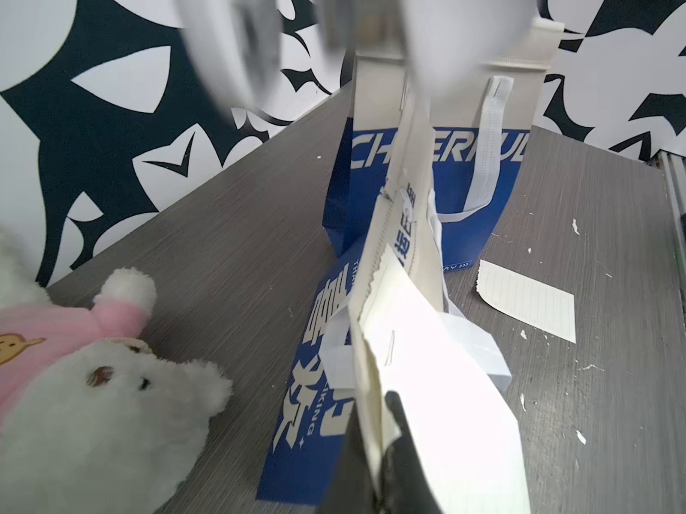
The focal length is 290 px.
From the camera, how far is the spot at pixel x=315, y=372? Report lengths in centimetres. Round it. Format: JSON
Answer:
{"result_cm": 23}
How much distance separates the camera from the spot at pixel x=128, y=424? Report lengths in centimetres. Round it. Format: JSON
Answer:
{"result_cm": 21}
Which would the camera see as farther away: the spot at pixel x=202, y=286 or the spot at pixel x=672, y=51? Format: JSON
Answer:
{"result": "spot at pixel x=672, y=51"}
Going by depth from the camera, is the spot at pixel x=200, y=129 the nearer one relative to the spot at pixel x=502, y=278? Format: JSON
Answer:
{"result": false}
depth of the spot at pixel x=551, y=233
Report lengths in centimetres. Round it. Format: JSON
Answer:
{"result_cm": 43}
